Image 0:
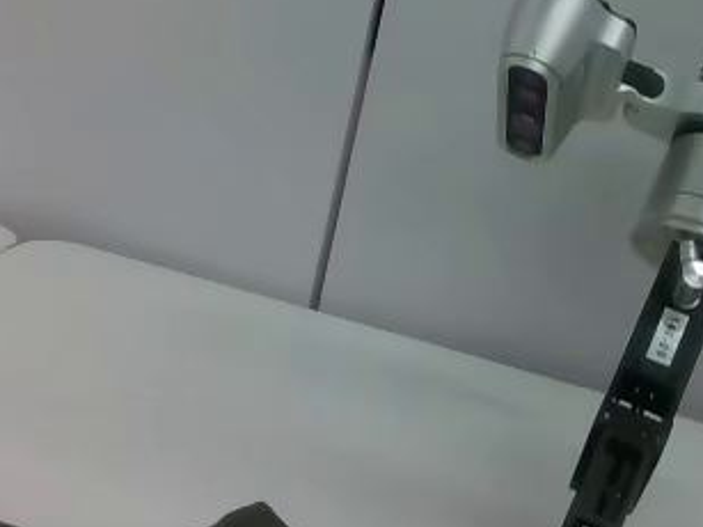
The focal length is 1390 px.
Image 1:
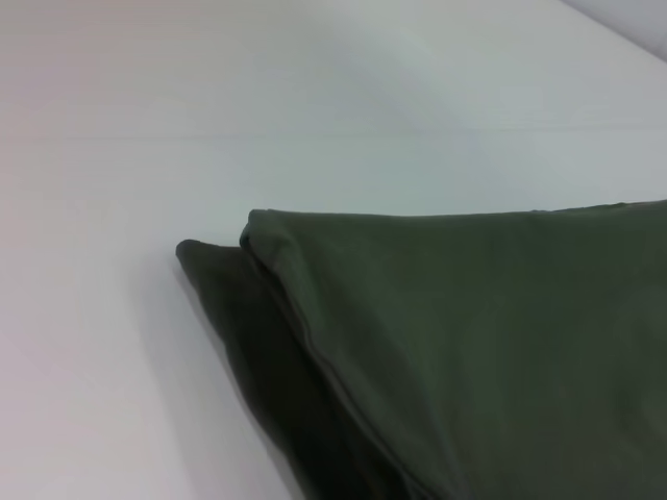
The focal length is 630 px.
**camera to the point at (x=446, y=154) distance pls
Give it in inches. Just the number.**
20.0

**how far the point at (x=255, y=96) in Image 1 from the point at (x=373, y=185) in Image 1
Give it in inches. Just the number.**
5.2

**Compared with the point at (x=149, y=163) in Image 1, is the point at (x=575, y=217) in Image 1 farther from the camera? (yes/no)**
Yes

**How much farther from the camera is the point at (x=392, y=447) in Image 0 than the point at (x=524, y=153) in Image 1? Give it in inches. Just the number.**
5.1

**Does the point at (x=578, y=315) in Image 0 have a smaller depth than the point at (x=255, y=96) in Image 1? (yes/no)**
No

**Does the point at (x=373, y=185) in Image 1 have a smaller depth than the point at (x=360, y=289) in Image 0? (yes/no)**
Yes

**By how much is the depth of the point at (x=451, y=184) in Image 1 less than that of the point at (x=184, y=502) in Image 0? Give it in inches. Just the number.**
4.6

